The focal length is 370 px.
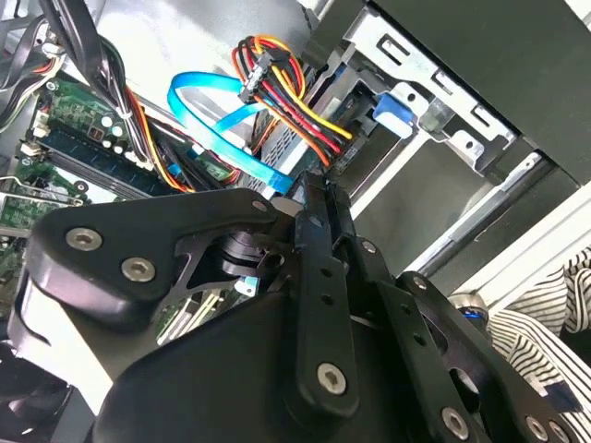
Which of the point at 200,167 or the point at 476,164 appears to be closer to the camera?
the point at 476,164

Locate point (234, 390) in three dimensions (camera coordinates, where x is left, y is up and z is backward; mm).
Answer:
(10, -29, -61)

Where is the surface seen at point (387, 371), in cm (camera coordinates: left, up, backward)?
(-2.0, -3.3, -8.0)

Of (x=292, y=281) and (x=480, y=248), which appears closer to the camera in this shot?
(x=292, y=281)

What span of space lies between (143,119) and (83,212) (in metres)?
0.18

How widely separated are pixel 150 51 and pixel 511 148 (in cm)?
25.3

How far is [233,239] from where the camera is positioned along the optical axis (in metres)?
0.11

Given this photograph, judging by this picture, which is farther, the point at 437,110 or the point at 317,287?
the point at 437,110

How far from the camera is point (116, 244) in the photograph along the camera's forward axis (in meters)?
0.07

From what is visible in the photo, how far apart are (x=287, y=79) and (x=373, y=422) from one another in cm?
12.6

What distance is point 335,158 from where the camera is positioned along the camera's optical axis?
155 millimetres

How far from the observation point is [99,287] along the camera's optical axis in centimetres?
6.4

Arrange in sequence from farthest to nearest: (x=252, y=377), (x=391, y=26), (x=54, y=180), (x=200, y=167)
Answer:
(x=54, y=180) > (x=200, y=167) > (x=391, y=26) > (x=252, y=377)

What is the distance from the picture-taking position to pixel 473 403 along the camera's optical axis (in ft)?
0.31

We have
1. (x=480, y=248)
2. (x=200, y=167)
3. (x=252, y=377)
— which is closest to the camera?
(x=252, y=377)

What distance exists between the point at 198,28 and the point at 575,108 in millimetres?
240

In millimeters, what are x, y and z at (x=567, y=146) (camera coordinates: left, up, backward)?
(-107, 29, -142)

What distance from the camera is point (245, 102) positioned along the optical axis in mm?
154

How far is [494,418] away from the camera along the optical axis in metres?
0.08

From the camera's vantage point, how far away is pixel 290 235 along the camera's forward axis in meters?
0.12

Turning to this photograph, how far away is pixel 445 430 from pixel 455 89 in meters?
0.11

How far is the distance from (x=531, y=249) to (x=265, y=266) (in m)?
0.41

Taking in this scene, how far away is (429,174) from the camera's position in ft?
0.77
